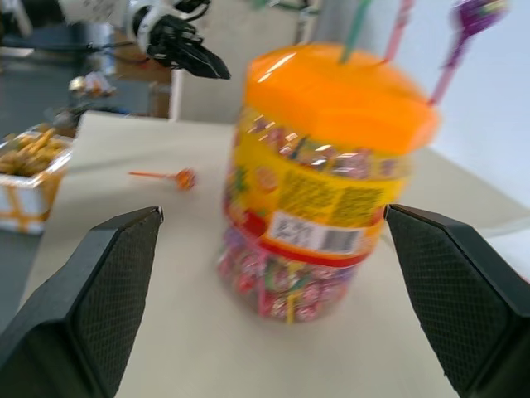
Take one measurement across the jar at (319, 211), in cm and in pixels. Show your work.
True span ≈ 23.3 cm
Edges: (298, 321), (351, 49)
Span in pixels = √((351 - 298)² + (321 - 49)²) = 277 px
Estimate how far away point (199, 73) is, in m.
0.382
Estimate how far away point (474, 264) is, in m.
0.064
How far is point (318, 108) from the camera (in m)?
0.194
